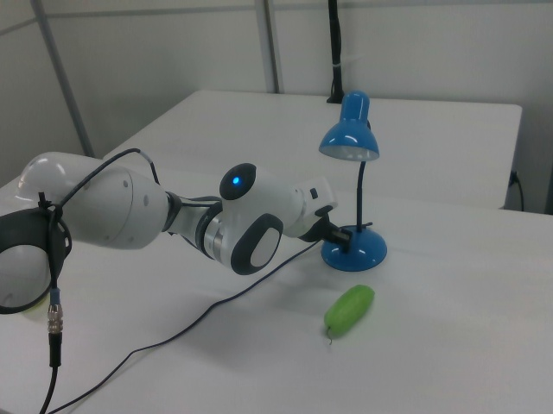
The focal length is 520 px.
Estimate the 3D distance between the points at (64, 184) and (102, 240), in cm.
9.2
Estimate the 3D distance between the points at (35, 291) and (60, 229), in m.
0.074
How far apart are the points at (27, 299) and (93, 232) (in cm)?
12.4
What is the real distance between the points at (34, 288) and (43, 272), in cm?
1.8
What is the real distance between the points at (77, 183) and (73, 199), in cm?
2.0
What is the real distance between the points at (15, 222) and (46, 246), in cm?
3.8
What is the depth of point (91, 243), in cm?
66.4
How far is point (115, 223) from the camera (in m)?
0.649
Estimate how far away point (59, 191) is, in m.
0.599
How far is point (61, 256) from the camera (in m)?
0.575
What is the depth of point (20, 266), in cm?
52.2
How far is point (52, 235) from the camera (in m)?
0.563
